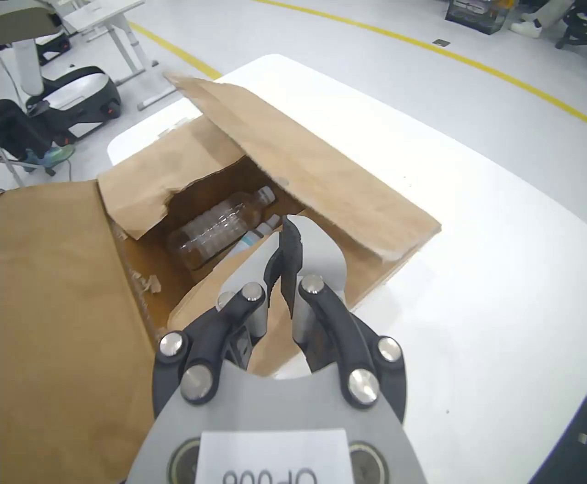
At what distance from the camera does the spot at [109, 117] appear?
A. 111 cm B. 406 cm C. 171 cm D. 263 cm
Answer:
C
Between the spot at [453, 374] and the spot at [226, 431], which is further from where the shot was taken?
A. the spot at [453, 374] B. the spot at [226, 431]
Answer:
A
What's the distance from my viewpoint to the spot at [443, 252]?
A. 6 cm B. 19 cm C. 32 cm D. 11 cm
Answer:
C
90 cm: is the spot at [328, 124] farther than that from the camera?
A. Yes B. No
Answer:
B
